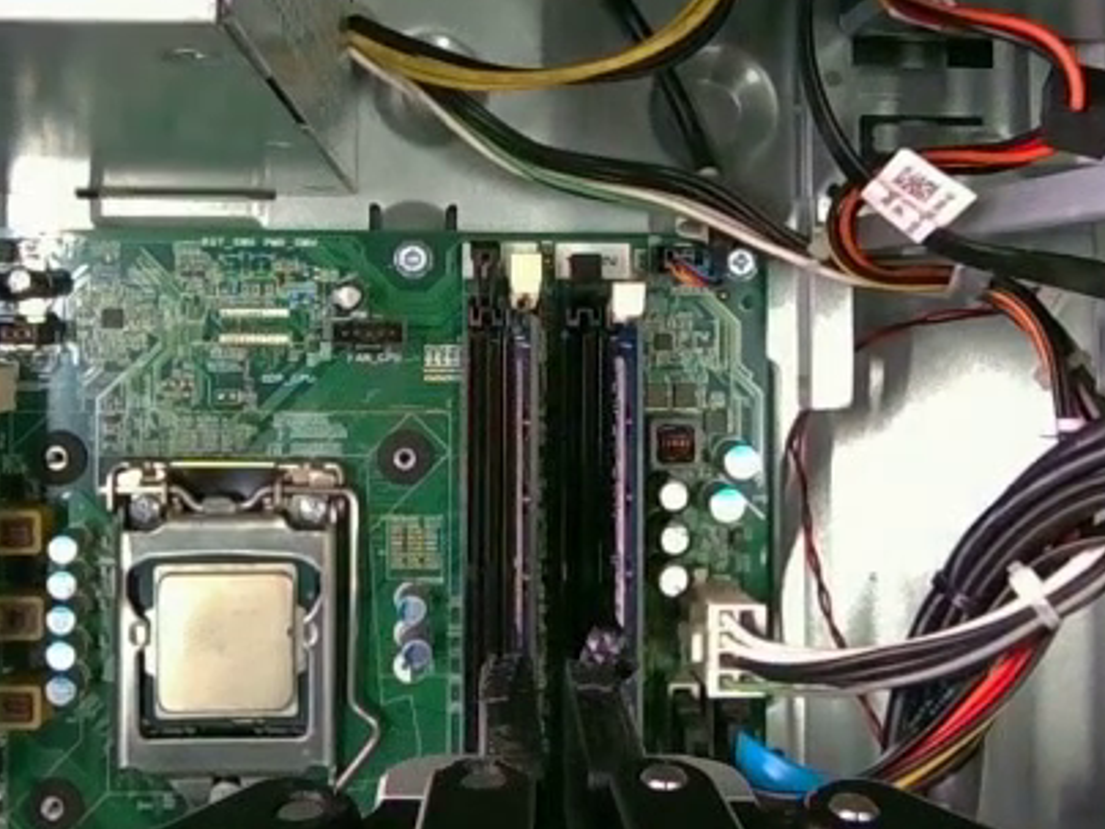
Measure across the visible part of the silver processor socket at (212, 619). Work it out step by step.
Real size ~ 4.9 cm
Edges: (118, 619), (354, 619)
Size in the image = 354 - 118 = 236 px
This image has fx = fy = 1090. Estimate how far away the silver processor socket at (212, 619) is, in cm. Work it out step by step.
Depth = focal length * real size / size in the image = 1090 * 4.9 / 236 = 22.6 cm
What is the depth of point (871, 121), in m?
0.250
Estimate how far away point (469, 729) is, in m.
0.232
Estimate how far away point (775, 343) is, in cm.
25.1
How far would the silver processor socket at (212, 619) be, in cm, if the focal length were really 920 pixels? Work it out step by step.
Depth = focal length * real size / size in the image = 920 * 4.9 / 236 = 19.1 cm
